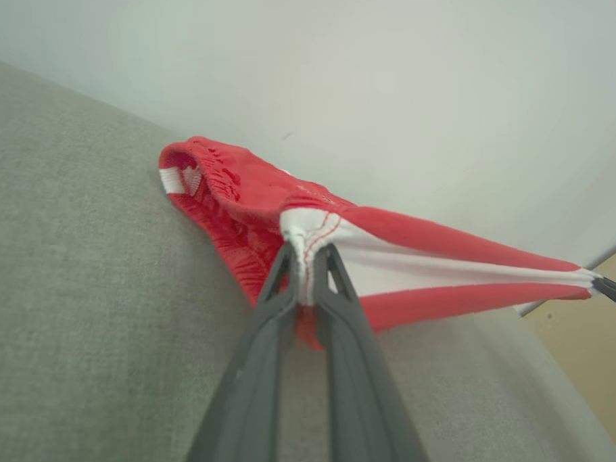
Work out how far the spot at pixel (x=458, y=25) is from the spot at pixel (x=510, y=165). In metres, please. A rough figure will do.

0.32

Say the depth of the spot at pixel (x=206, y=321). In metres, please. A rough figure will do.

0.18

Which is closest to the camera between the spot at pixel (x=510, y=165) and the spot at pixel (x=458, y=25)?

spot at pixel (x=458, y=25)

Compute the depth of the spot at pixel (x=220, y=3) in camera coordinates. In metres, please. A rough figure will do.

0.39

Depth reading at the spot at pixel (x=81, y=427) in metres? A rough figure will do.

0.11

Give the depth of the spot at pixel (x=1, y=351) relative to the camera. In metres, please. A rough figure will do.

0.11

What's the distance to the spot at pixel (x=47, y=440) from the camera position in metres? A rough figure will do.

0.10

